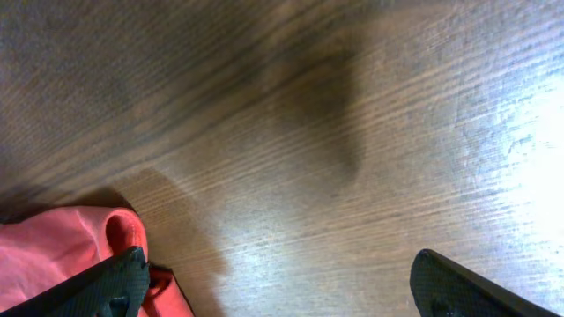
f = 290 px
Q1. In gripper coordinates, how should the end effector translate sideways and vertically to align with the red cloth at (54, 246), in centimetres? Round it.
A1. 15 left and 6 down

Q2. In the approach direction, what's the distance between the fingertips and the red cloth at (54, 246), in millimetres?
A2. 77

